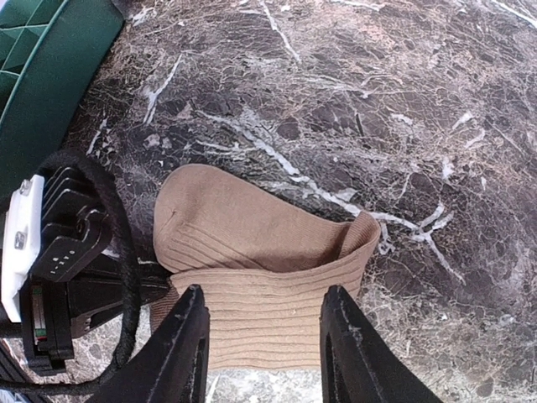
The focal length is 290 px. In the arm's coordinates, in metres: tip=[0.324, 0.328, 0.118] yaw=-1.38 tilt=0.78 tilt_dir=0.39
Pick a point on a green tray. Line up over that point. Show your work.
Green tray: pixel (54, 41)
Going straight down, the gripper lands at: (293, 274)
Offset right in the picture ≈ -0.194 m
Offset up in the picture ≈ 0.185 m
Picture right, in the arm's axes = (cos(yaw), sin(yaw)) = (cos(-1.38), sin(-1.38)) = (0.190, -0.982)
Picture up, in the arm's axes = (-sin(yaw), cos(yaw)) = (0.982, 0.190)
Move = offset right × picture right + offset up × picture up = -0.194 × (0.190, -0.982) + 0.185 × (0.982, 0.190) = (0.145, 0.226) m
Target = tip + move = (0.324, 0.328) + (0.145, 0.226) = (0.469, 0.554) m
Length of the move = √(0.145² + 0.226²) = 0.269 m
Already lined up (within 0.02 m)? 0.269 ≥ 0.02, so no
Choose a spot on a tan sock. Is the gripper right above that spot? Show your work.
Tan sock: pixel (265, 259)
Going straight down, the gripper lands at: (293, 274)
Offset right in the picture ≈ -0.019 m
Offset up in the picture ≈ 0.009 m
Picture right, in the arm's axes = (cos(yaw), sin(yaw)) = (cos(-1.38), sin(-1.38)) = (0.190, -0.982)
Picture up, in the arm's axes = (-sin(yaw), cos(yaw)) = (0.982, 0.190)
Move = offset right × picture right + offset up × picture up = -0.019 × (0.190, -0.982) + 0.009 × (0.982, 0.190) = (0.005, 0.020) m
Target = tip + move = (0.324, 0.328) + (0.005, 0.020) = (0.329, 0.348) m
Length of the move = √(0.005² + 0.020²) = 0.021 m
Lined up (within 0.02 m)? 0.021 ≥ 0.02, so no
